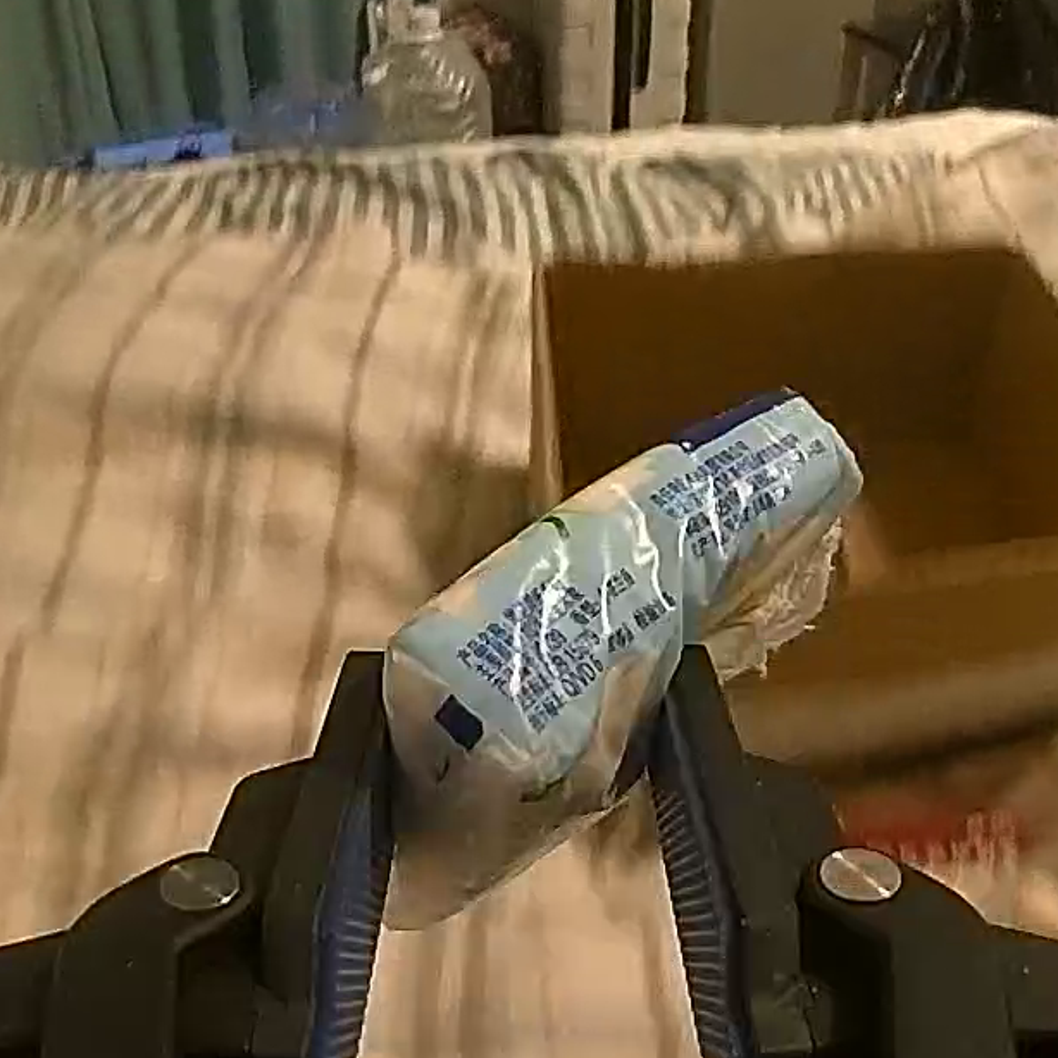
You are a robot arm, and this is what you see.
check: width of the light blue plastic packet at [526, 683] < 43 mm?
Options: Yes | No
Yes
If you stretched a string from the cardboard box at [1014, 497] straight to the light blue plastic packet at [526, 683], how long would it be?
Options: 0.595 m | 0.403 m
0.403 m
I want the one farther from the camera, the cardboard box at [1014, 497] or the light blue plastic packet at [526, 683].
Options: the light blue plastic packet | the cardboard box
the cardboard box
